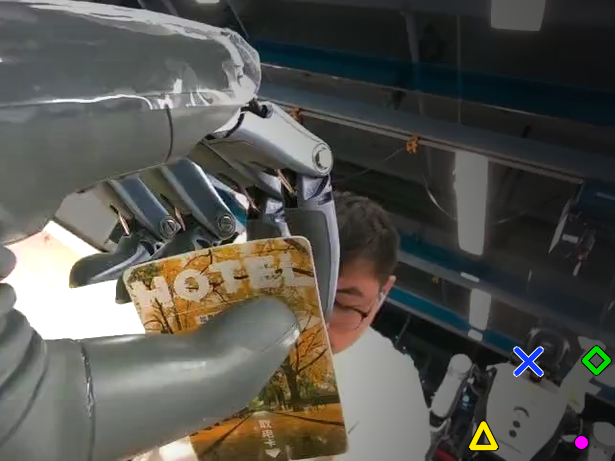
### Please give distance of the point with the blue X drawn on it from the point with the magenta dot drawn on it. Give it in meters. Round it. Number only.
0.3

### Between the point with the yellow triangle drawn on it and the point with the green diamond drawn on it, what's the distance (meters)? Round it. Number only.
0.5

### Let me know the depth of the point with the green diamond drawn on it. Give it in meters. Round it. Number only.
1.7

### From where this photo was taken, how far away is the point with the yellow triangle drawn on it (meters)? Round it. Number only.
1.7

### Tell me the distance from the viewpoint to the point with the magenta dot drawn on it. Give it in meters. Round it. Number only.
1.7

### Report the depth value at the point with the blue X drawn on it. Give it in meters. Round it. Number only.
1.9

